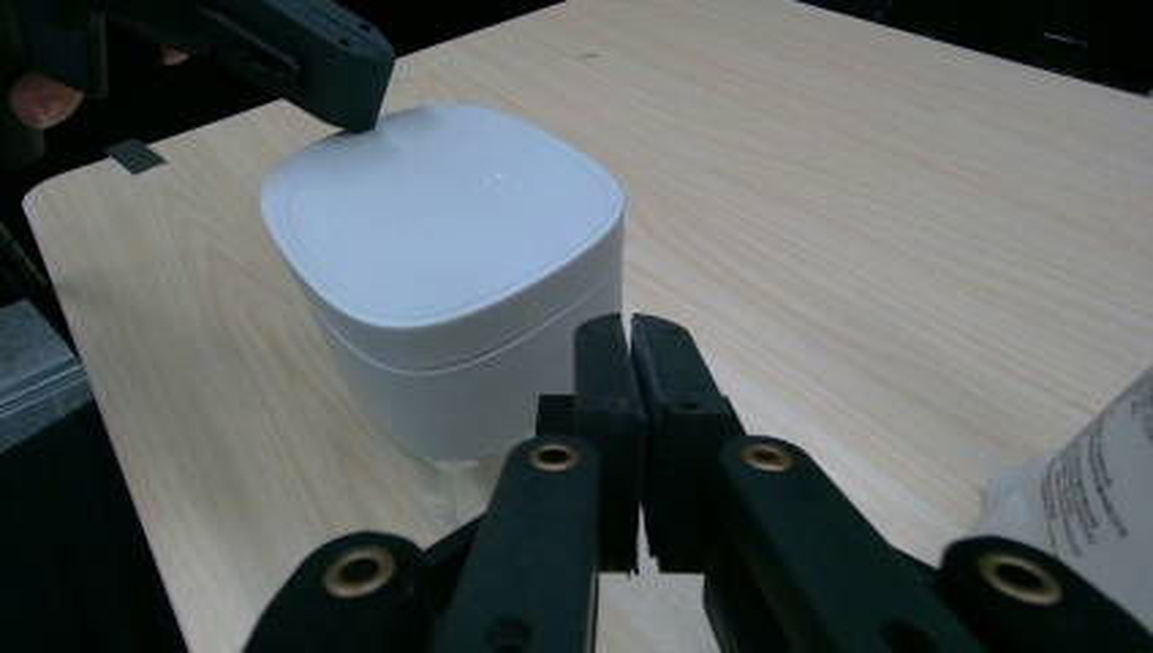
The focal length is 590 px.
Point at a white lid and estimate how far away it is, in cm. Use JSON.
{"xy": [441, 216], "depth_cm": 13.4}
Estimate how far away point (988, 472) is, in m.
0.210
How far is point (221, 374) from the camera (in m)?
0.256
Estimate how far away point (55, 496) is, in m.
0.305
